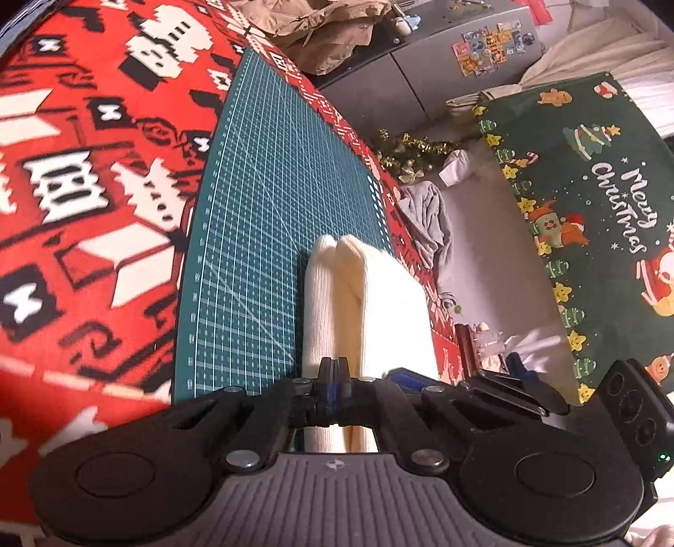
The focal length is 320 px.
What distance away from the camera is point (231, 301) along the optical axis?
0.515 ft

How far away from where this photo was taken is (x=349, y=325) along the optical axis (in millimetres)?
180

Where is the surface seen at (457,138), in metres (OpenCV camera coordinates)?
(0.634, -0.813, 1.411)

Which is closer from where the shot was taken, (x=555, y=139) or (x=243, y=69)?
(x=243, y=69)

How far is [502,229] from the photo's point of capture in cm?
121.6

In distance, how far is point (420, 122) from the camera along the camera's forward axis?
1.558m

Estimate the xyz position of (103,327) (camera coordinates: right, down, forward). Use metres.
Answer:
(-0.088, 0.013, 0.094)

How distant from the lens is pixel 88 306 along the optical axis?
9.0 cm

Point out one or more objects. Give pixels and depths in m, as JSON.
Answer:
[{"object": "folded cream knit garment", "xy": [380, 294], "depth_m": 0.191}, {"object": "green cutting mat", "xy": [261, 210], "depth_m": 0.202}]

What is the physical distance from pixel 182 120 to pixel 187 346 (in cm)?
13.8

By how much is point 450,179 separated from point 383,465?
1.543 m

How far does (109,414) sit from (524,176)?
4.606 ft

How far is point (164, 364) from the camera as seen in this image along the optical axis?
0.374ft

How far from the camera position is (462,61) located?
1161 millimetres

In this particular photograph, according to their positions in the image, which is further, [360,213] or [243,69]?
[360,213]

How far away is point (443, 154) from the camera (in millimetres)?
1400

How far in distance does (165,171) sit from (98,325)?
3.55 inches

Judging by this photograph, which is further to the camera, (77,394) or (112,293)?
(112,293)
